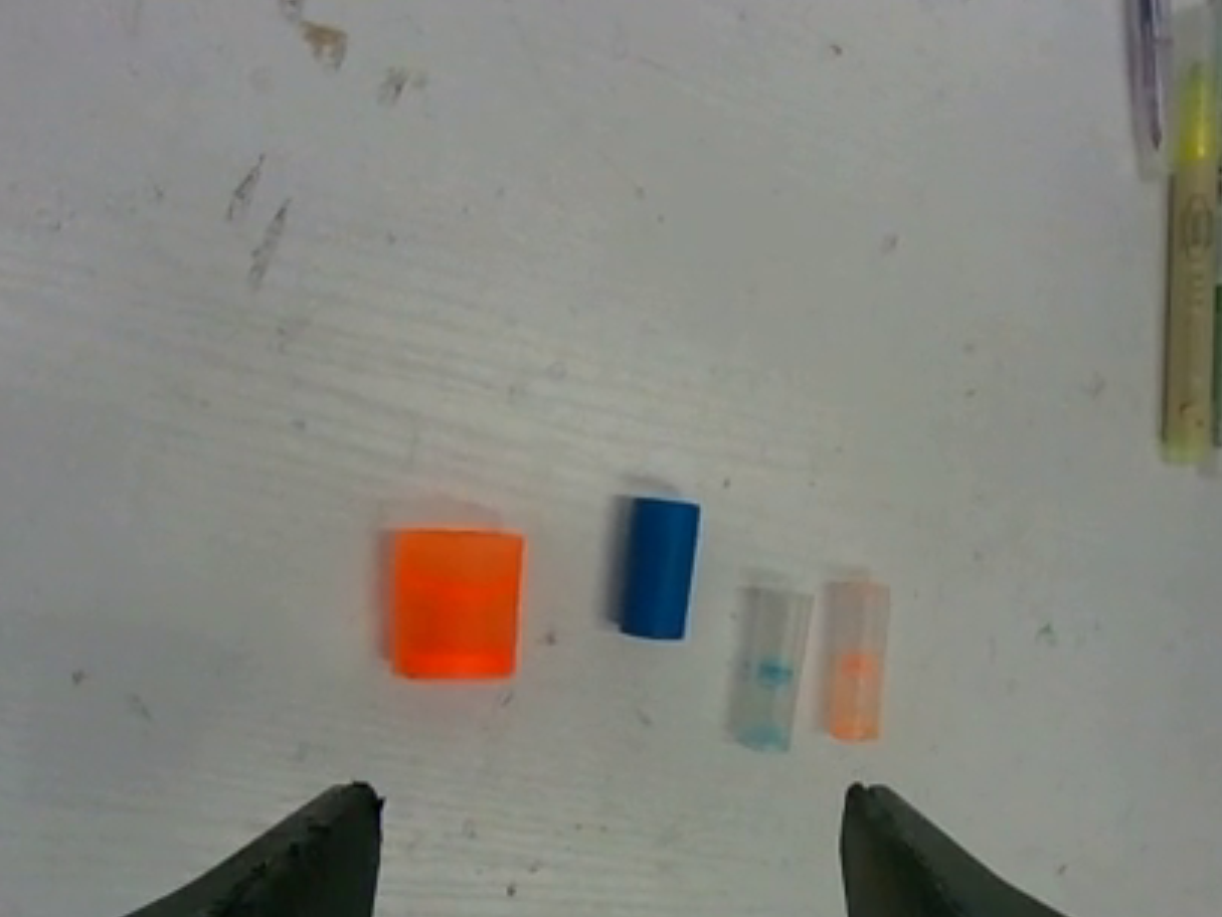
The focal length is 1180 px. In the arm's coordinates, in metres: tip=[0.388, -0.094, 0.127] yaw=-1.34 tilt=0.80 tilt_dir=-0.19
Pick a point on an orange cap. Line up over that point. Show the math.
Orange cap: pixel (454, 577)
Where the gripper would land: (449, 674)
Gap right in the image ≈ 0.001 m
Gap up in the image ≈ 0.019 m
Image right, in the arm's axes = (cos(yaw), sin(yaw)) = (cos(-1.34), sin(-1.34)) = (0.229, -0.973)
Image up, in the arm's axes = (-sin(yaw), cos(yaw)) = (0.973, 0.229)
Move = gap right × image right + gap up × image up = 0.001 × (0.229, -0.973) + 0.019 × (0.973, 0.229) = (0.019, 0.003) m
Target = tip + move = (0.388, -0.094) + (0.019, 0.003) = (0.407, -0.091) m
Length of the move = √(0.019² + 0.003²) = 0.019 m
Lined up before moving (within 0.02 m)? 0.019 < 0.02, so yes
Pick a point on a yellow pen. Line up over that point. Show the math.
Yellow pen: pixel (1199, 85)
Where the gripper would land: (449, 674)
Gap right in the image ≈ 0.207 m
Gap up in the image ≈ 0.147 m
Image right, in the arm's axes = (cos(yaw), sin(yaw)) = (cos(-1.34), sin(-1.34)) = (0.229, -0.973)
Image up, in the arm's axes = (-sin(yaw), cos(yaw)) = (0.973, 0.229)
Move = gap right × image right + gap up × image up = 0.207 × (0.229, -0.973) + 0.147 × (0.973, 0.229) = (0.190, -0.168) m
Target = tip + move = (0.388, -0.094) + (0.190, -0.168) = (0.578, -0.262) m
Length of the move = √(0.190² + (-0.168)²) = 0.254 m
Lined up before moving (within 0.02 m)? 0.254 ≥ 0.02, so no
